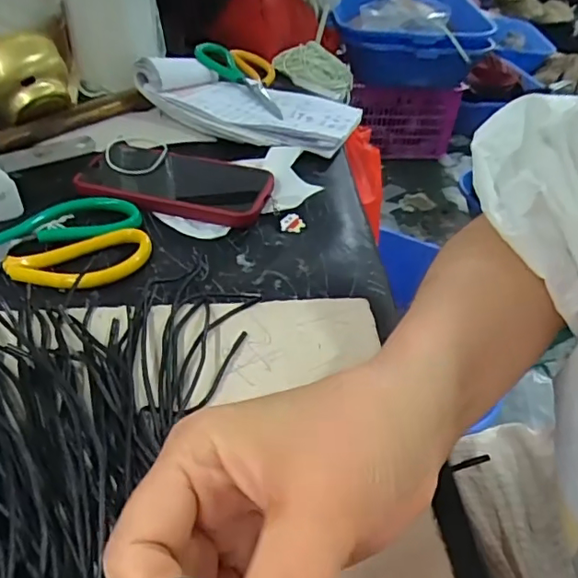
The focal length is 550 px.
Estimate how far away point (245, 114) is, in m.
0.561
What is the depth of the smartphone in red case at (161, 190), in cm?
48.9
